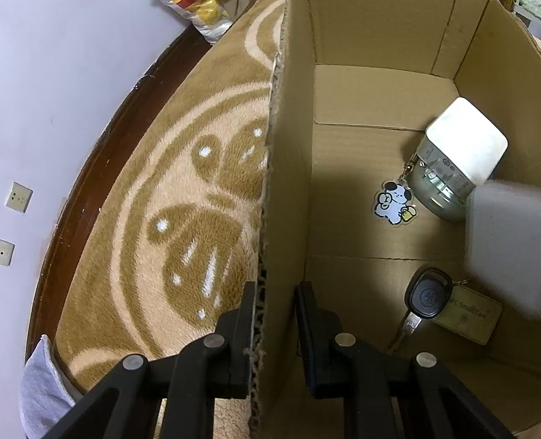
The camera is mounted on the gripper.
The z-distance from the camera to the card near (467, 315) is 12.4 cm.
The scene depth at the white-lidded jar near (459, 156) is 11.6 cm.
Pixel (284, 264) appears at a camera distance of 9.5 cm.
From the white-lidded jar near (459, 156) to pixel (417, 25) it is 11.5 cm.
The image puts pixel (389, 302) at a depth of 14.8 cm.
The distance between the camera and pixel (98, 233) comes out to 24.2 cm.
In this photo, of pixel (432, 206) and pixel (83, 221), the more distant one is pixel (83, 221).
